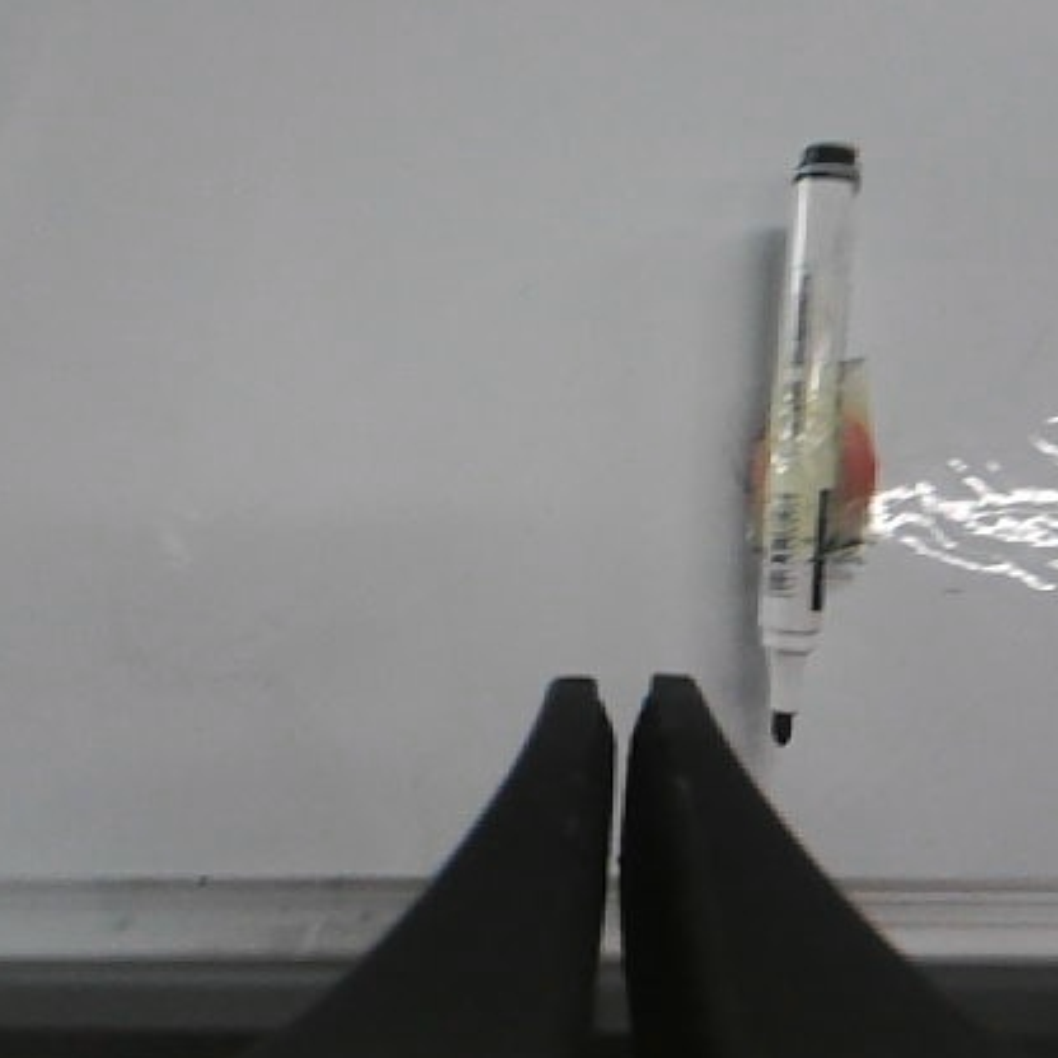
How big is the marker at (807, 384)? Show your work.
Actual size ≈ 14.1 cm
Edge pixels: (784, 741), (823, 142)
Size in pixels = √((823 − 784)² + (741 − 142)²) = 600 px
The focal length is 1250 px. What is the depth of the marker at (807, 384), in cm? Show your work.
Depth = focal length × actual size ÷ size in pixels = 1250 × 14.1 ÷ 600 = 29.4 cm
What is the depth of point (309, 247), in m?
0.323
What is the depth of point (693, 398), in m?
0.314
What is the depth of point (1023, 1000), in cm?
29.9
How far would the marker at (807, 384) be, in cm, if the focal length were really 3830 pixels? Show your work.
Depth = focal length × actual size ÷ size in pixels = 3830 × 14.1 ÷ 600 = 90.0 cm
